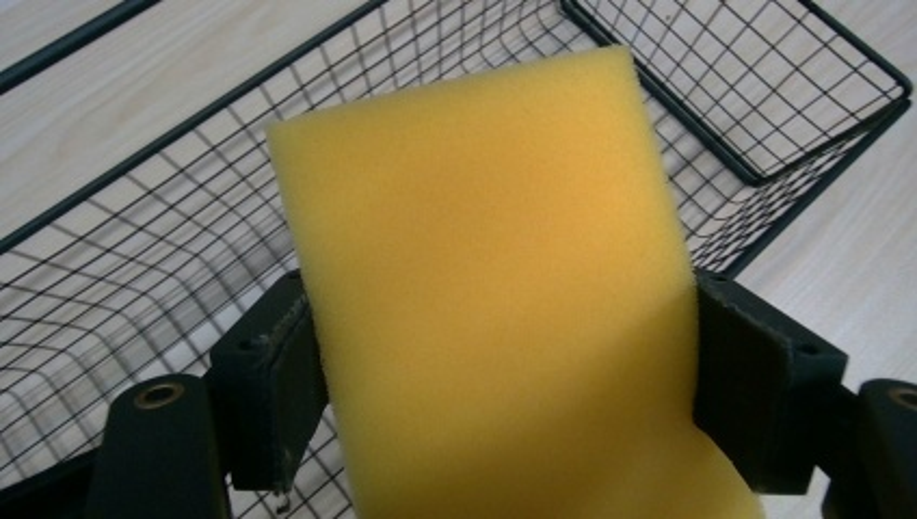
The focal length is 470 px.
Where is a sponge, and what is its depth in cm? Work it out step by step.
Pixel: (483, 217)
Edges: (326, 364), (690, 277)
Span in pixels = sqrt((690 - 326)^2 + (364 - 277)^2) = 374 px
True span ≈ 6.6 cm
Depth = focal length * true span / span in pixels = 470 * 6.6 / 374 = 8.3 cm
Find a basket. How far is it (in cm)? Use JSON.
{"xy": [141, 264], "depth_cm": 21.4}
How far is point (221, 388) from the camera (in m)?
0.066
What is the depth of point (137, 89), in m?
0.239
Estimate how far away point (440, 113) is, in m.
0.077
